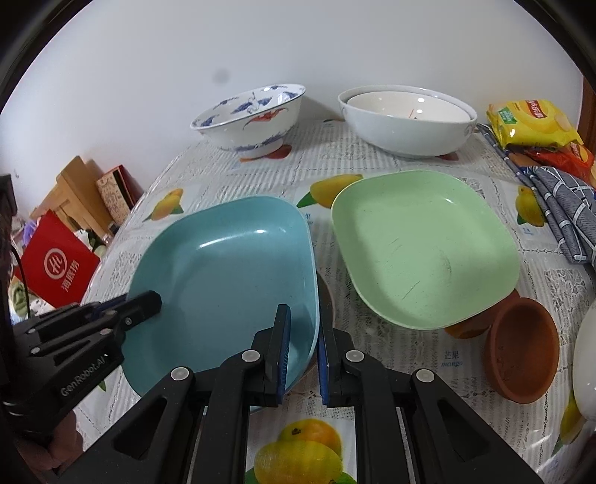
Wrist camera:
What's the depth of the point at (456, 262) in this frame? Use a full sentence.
The photo places the point at (456, 262) at a depth of 15.8 centimeters.
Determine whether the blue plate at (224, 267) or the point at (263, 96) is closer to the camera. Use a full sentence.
Looking at the blue plate at (224, 267) and the point at (263, 96), what sits nearer the lens is the blue plate at (224, 267).
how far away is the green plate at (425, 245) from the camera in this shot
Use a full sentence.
The scene depth at the green plate at (425, 245) is 17.4 centimeters.
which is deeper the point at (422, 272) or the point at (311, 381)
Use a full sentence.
Given the point at (422, 272) and the point at (311, 381), the farther one from the lens is the point at (422, 272).
